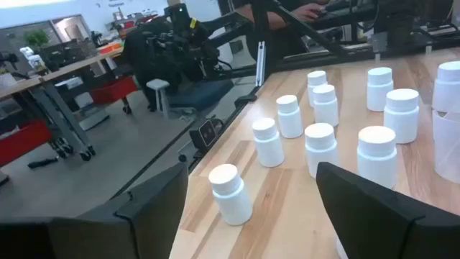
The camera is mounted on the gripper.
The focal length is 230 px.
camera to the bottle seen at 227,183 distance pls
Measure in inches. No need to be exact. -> 10 inches
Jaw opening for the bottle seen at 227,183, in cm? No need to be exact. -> 4 centimeters
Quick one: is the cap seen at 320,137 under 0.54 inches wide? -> no
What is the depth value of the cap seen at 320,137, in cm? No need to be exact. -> 28 centimeters
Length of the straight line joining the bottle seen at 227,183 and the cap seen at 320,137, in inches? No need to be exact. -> 5 inches
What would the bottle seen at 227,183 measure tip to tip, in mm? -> 77 millimeters
